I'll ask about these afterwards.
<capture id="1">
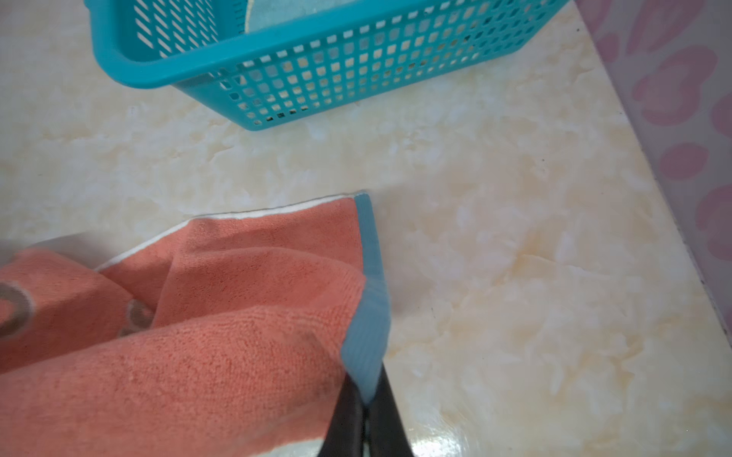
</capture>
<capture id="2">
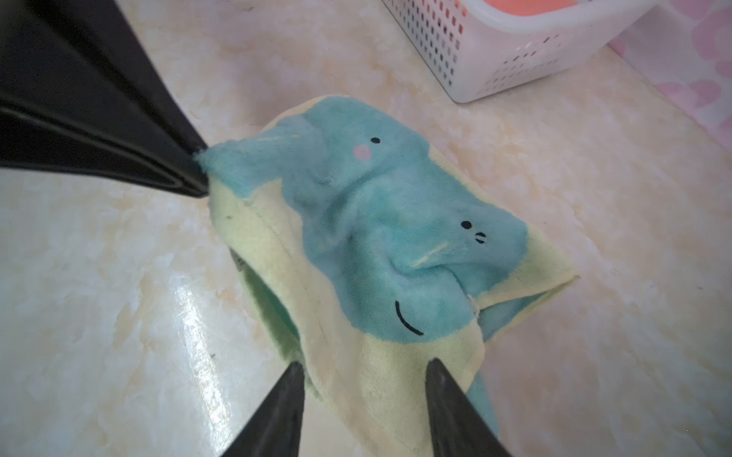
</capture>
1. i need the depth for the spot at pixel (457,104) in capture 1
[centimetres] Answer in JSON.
{"estimate_cm": 24.2}
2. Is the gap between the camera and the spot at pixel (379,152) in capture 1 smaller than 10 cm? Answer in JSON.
{"estimate": false}
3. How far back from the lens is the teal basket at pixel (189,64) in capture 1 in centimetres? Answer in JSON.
{"estimate_cm": 13.3}
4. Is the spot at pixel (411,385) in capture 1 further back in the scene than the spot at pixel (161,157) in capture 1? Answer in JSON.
{"estimate": false}
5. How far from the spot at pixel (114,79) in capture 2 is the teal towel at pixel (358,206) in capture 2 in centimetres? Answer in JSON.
{"estimate_cm": 14.9}
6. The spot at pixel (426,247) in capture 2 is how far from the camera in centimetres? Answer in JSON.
{"estimate_cm": 19.5}
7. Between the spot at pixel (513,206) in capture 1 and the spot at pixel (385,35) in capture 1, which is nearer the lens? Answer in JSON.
{"estimate": "spot at pixel (385,35) in capture 1"}
